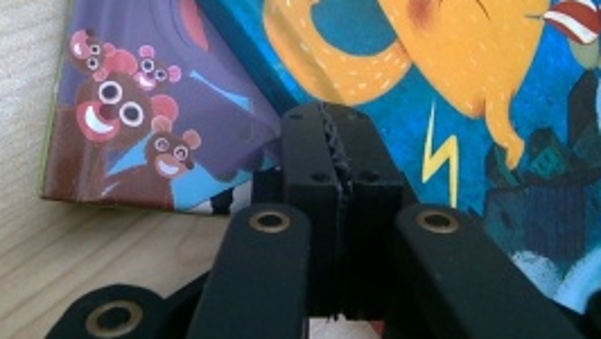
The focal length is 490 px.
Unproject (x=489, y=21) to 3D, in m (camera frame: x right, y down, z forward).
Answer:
(0.056, -0.044, 0.146)

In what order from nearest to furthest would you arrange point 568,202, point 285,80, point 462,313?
point 462,313 < point 285,80 < point 568,202

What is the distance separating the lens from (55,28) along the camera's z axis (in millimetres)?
109

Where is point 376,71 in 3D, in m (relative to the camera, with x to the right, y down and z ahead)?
(0.016, -0.022, 0.108)

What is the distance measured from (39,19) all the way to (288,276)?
88 millimetres

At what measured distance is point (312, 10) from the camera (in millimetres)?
114

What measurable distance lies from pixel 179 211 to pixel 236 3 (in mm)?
46

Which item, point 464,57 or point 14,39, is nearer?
point 14,39

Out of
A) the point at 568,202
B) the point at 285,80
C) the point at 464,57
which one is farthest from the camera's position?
the point at 568,202

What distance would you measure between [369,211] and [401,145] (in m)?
0.036

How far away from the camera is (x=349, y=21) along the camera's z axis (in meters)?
0.120

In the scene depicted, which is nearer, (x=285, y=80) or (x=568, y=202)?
(x=285, y=80)

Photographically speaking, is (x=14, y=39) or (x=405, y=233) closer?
(x=405, y=233)

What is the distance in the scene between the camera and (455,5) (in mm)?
134

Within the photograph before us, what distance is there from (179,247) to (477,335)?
7.9 centimetres

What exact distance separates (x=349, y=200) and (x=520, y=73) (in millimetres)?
99

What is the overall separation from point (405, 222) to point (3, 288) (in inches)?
3.19

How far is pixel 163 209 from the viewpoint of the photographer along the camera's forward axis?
0.317ft

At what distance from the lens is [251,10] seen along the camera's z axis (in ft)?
0.348

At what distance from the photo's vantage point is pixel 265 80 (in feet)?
0.357

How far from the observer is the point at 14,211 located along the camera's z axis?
0.329ft

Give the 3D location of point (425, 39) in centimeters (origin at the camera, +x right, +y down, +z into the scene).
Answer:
(3.2, -3.3, 12.4)

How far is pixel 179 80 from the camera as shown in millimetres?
100
